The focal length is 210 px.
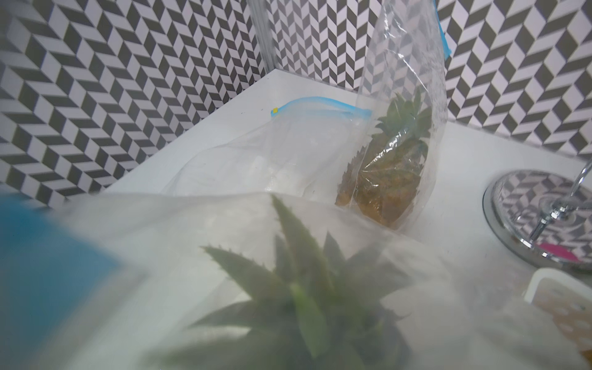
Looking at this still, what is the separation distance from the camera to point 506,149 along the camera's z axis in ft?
1.156

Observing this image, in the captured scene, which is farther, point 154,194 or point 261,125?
point 261,125

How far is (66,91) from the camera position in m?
0.334

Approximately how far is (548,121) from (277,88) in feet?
1.779

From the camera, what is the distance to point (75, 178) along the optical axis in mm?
384

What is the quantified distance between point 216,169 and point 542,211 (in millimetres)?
475

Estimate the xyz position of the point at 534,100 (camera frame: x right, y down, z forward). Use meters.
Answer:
(0.378, -0.140, 0.342)

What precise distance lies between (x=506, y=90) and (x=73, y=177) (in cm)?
78.6

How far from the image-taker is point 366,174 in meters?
0.243

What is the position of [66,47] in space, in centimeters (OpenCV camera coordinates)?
(-36.8, -20.4, 31.9)

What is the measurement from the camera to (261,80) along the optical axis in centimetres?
58.4

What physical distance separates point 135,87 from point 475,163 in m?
0.631

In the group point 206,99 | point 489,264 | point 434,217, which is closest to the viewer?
point 489,264

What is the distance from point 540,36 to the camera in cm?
29.8

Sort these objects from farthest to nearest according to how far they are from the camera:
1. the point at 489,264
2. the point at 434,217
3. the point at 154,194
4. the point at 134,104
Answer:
the point at 134,104 > the point at 154,194 > the point at 434,217 > the point at 489,264

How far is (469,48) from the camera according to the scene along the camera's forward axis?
1.150 feet

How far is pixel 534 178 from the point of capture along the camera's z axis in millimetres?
286

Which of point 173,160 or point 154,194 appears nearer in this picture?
point 154,194

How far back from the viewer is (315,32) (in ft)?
1.618

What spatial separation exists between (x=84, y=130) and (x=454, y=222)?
24.55 inches

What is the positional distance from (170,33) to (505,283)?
670 millimetres

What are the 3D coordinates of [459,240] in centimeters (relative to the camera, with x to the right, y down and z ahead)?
(20.2, 6.1, 27.4)

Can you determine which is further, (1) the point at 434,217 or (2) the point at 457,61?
(2) the point at 457,61
